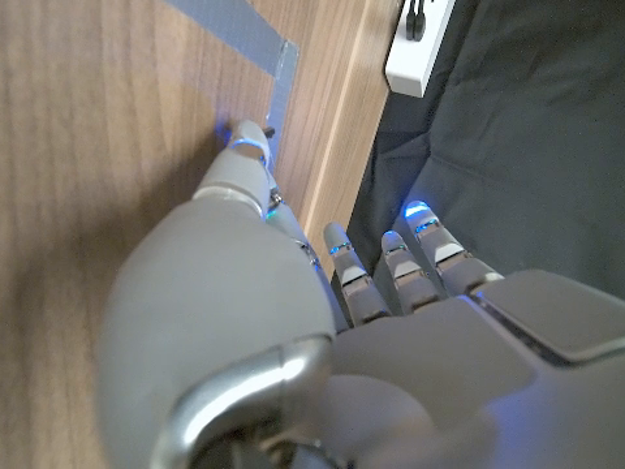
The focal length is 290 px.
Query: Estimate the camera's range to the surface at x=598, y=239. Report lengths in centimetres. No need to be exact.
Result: 40 centimetres
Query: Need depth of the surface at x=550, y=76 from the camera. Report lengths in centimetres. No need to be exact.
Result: 41 centimetres
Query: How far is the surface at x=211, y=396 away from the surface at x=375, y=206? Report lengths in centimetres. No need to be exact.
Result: 47 centimetres
